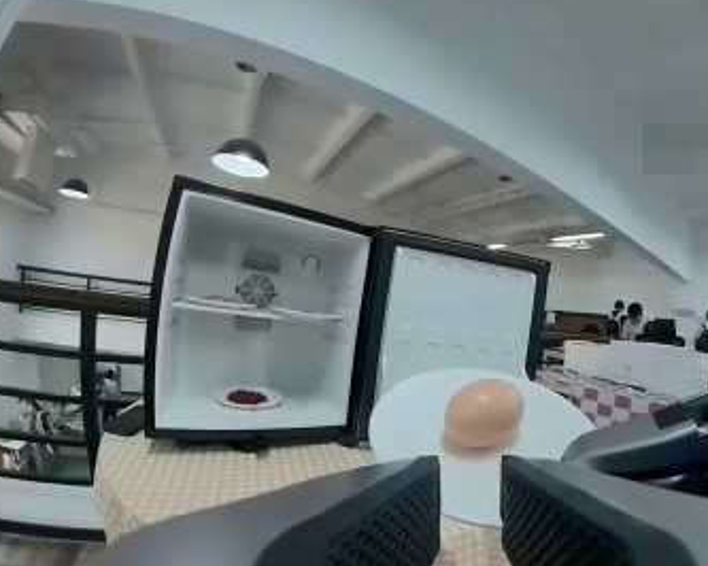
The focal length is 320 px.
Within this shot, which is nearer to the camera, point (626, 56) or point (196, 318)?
point (196, 318)

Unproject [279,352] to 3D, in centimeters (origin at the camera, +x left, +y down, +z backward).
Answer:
(19.5, 17.5, -85.4)

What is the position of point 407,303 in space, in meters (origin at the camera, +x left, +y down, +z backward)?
(-0.109, 0.043, -0.672)

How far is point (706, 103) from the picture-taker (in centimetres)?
176.1

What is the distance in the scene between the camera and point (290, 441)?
689mm

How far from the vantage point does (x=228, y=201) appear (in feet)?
2.002

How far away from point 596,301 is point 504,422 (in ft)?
19.773

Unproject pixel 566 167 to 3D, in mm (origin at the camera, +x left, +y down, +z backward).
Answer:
(-1682, -1009, -2174)

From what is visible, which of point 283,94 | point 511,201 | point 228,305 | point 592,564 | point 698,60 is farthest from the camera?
point 511,201

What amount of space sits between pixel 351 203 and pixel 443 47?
432.9cm

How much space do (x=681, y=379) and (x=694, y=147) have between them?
3.655 metres

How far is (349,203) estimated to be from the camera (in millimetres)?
6027

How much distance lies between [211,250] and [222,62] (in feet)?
12.314

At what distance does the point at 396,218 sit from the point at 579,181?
404.1cm

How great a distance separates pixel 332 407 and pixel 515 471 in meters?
0.711

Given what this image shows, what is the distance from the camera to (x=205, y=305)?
0.641m

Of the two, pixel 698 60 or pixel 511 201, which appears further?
pixel 511 201

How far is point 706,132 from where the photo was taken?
6.744 ft

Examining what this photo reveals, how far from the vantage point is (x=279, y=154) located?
535.3 cm

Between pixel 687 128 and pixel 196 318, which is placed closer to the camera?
pixel 196 318

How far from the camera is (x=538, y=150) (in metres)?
2.044

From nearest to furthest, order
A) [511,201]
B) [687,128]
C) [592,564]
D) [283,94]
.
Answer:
1. [592,564]
2. [687,128]
3. [283,94]
4. [511,201]

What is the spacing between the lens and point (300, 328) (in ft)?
2.871
